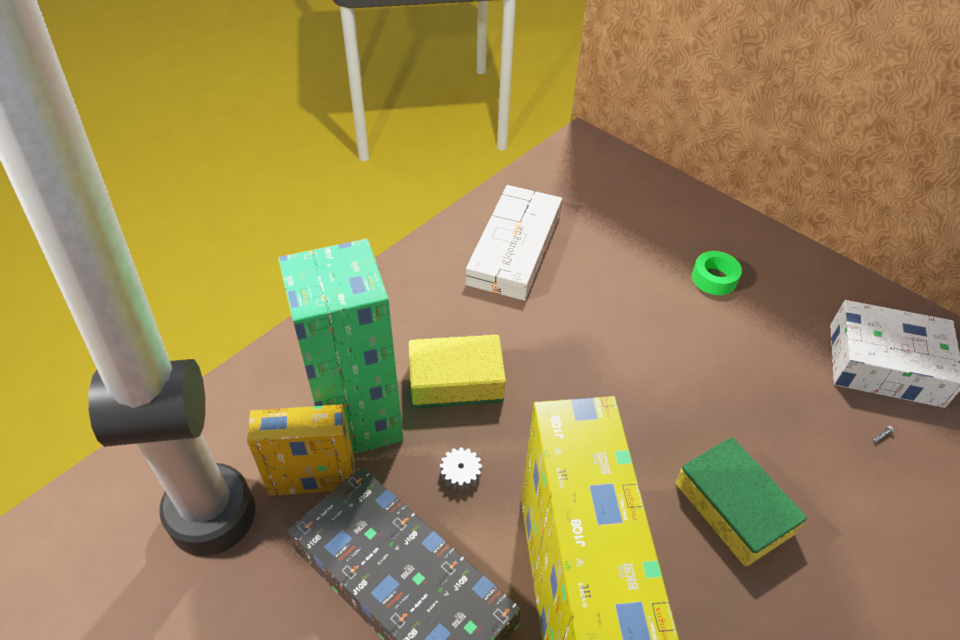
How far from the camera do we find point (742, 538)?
0.634 meters

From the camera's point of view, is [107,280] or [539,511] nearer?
[107,280]

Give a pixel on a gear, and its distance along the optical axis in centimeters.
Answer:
[461,469], 68.8 centimeters

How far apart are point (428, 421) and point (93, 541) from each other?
307 millimetres

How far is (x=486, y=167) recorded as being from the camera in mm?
2055

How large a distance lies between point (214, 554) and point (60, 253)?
1.056 feet

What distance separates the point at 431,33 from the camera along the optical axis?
8.186 feet

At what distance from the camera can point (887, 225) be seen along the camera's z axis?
2.746ft

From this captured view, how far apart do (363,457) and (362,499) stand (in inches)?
2.96

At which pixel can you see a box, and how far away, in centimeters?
(398, 568), 60.1 centimeters

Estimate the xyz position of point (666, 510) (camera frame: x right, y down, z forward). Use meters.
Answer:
(0.167, 0.170, 0.682)

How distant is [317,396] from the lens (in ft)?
2.061

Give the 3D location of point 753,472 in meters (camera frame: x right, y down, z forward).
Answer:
(0.241, 0.134, 0.671)

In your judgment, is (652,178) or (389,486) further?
(652,178)

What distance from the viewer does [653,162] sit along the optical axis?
100.2 cm

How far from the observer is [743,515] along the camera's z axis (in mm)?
645

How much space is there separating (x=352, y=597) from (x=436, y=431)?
0.607 feet

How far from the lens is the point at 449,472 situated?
0.686m

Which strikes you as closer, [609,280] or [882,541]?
[882,541]
